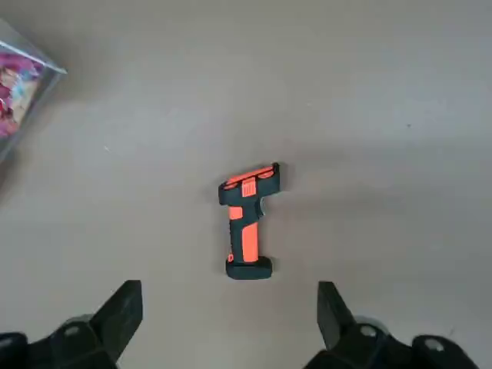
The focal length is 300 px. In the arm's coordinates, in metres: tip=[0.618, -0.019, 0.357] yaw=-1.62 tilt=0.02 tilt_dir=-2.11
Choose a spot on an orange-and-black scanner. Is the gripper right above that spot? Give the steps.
Orange-and-black scanner: at (247, 223)
Where the gripper would land: (242, 195)
Error right in the image ≈ 0.007 m
Error up in the image ≈ -0.048 m
Image right, in the arm's axes = (cos(yaw), sin(yaw)) = (cos(-1.62), sin(-1.62)) = (-0.049, -0.999)
Image up, in the arm's axes = (-sin(yaw), cos(yaw)) = (0.999, -0.049)
Move = error right × image right + error up × image up = 0.007 × (-0.049, -0.999) + (-0.048) × (0.999, -0.049) = (-0.048, -0.005) m
Target = tip + move = (0.618, -0.019) + (-0.048, -0.005) = (0.570, -0.024) m
Distance to move = √((-0.048)² + (-0.005)²) = 0.048 m
Lined up (within 0.02 m)? 0.048 ≥ 0.02, so no
